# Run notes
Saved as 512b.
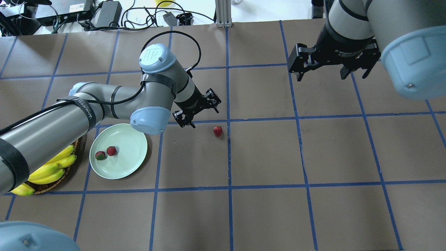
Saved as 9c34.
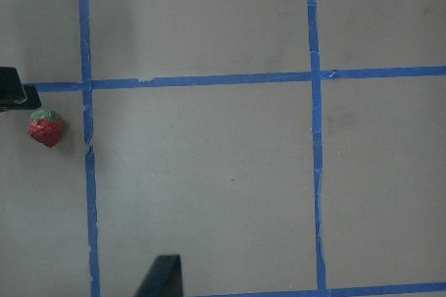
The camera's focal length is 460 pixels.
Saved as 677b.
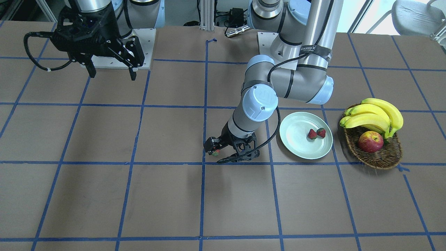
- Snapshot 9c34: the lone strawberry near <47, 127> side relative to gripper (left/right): left
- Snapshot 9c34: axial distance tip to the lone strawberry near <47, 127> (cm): 29.3
